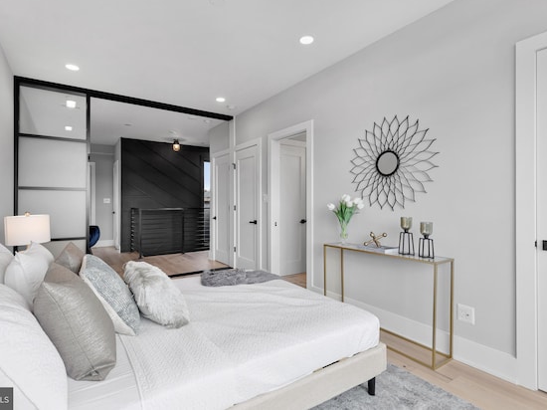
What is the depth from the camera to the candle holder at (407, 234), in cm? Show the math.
Opposite edges: (406, 216), (406, 255)
Real size parallel to the image plane ≈ 33.3 cm
Size in pixels = 255 - 216 = 39 px
Focal length ≈ 290 px
Depth = focal length * real size / size in pixels = 290 * 33.3 / 39 = 247.6 cm
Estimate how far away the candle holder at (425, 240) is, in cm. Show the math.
Opposite edges: (426, 221), (426, 258)
Real size parallel to the image plane ≈ 30.0 cm
Size in pixels = 258 - 221 = 37 px
Depth = focal length * real size / size in pixels = 290 * 30.0 / 37 = 235.1 cm
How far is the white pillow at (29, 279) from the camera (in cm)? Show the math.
Opposite edges: (42, 244), (18, 293)
Real size parallel to the image plane ≈ 26.9 cm
Size in pixels = sqrt((42 - 18)^2 + (293 - 244)^2) = 55 px
Depth = focal length * real size / size in pixels = 290 * 26.9 / 55 = 141.8 cm
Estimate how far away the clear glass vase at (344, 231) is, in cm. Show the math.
Opposite edges: (344, 222), (344, 244)
Real size parallel to the image plane ≈ 22.3 cm
Size in pixels = 244 - 222 = 22 px
Depth = focal length * real size / size in pixels = 290 * 22.3 / 22 = 294.0 cm
